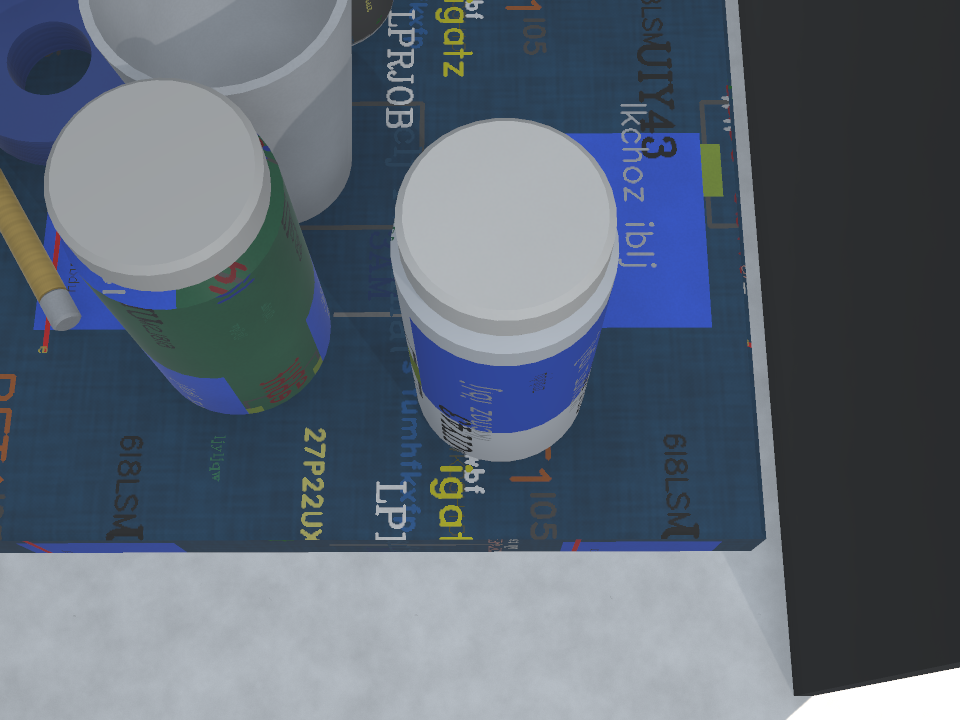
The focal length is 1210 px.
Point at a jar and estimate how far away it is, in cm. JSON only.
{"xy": [190, 241], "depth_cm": 31.1}
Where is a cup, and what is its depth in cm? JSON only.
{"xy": [243, 52], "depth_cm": 44.2}
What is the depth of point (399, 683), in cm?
128.1
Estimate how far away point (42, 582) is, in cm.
131.7
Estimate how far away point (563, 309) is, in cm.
29.5
